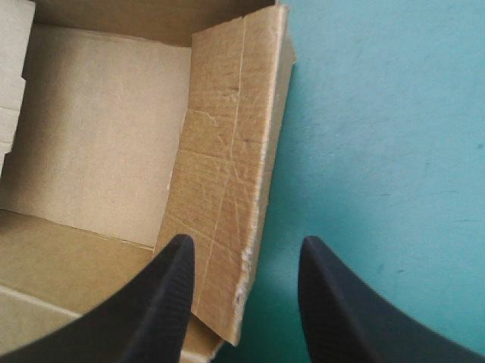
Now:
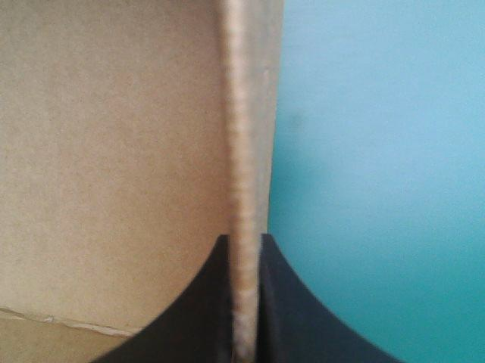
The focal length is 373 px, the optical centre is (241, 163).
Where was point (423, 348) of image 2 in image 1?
out of view
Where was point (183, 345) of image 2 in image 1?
on the gripper
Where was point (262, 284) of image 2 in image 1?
on the gripper
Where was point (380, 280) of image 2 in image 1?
out of view
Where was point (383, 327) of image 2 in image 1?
out of view
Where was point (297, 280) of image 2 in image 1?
on the gripper
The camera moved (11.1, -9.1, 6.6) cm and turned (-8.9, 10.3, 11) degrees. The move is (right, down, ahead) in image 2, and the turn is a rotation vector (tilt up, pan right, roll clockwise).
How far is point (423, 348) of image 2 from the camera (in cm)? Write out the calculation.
In image 1: out of view, so can't triangulate
Depth by eye ≈ 23.2 cm
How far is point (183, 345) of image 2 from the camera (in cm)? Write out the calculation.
In image 1: it moves with the camera, so can't triangulate
Depth by eye ≈ 6.3 cm
